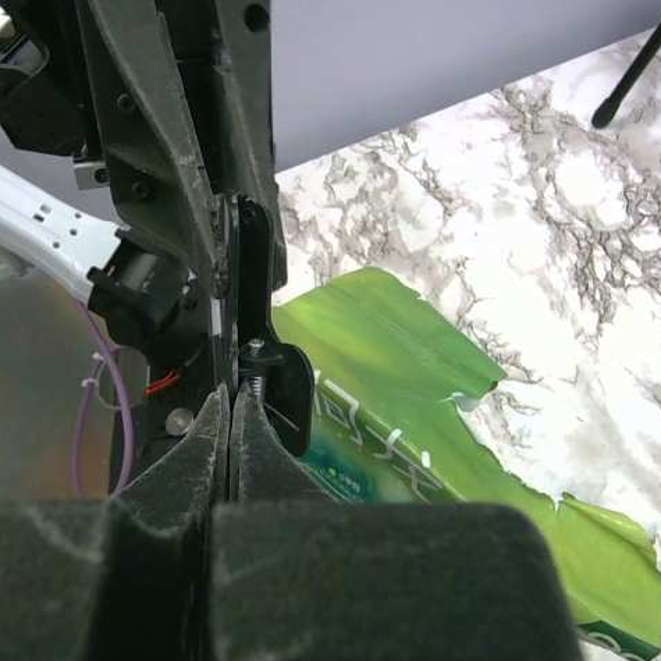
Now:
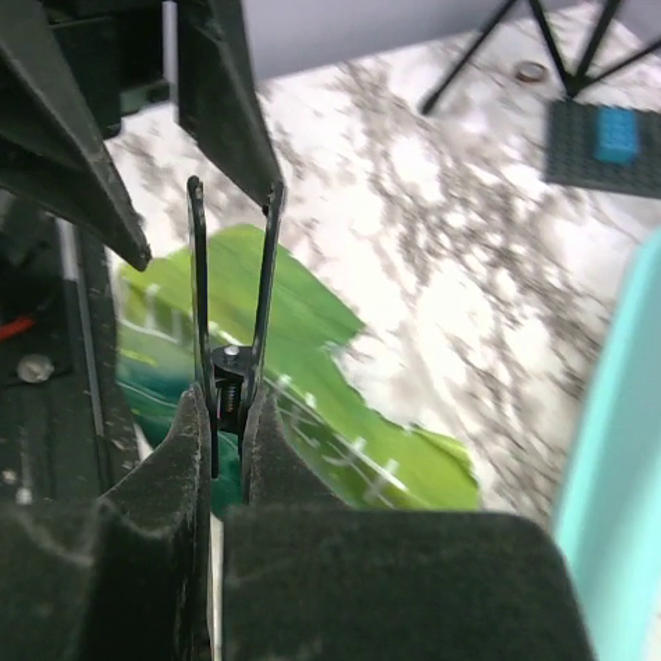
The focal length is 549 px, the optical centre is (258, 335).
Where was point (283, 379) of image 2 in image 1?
[394, 434]
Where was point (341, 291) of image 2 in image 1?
[500, 334]
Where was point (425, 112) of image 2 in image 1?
[599, 124]
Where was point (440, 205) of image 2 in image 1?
[624, 227]
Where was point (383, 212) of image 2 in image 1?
[549, 241]
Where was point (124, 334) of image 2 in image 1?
hidden
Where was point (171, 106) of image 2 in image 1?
[316, 160]
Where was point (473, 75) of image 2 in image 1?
out of view
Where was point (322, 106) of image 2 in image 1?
[473, 137]
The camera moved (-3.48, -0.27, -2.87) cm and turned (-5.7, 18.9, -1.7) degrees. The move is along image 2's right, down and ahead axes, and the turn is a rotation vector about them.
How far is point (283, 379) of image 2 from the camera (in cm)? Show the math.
Match in image 1: (394, 434)
Lens distortion: small
With the camera's turn undone = (394, 434) rotated by (5.7, -18.9, 1.7) degrees = (207, 377)
Parallax in x = 207 - 283 = -76 px
Pixels from centre = 207 - 258 = -51 px
Depth = (focal length * move right - pixels from centre * move ahead) / parallax = (549 * (-3.48) - (-51) * (-2.87)) / (-76) = (-1910.52 - 146.37) / (-76) = -2056.89 / (-76) = 27.1 cm
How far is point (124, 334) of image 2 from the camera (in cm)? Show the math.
Match in image 1: hidden, so can't triangulate
Estimated depth ≈ 32.6 cm
